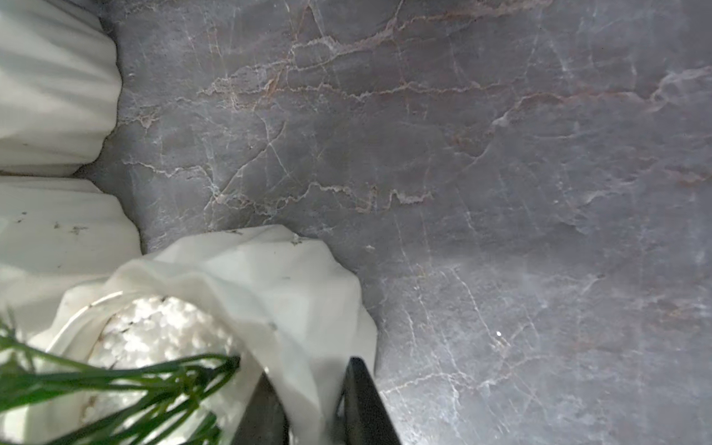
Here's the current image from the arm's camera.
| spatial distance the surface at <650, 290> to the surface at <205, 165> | 7 inches. |
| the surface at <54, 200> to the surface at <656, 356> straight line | 9 inches. |
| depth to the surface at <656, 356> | 5 inches. |
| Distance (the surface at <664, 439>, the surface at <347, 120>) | 6 inches. |
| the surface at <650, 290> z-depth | 5 inches. |
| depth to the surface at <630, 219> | 5 inches. |
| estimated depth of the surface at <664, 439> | 6 inches. |
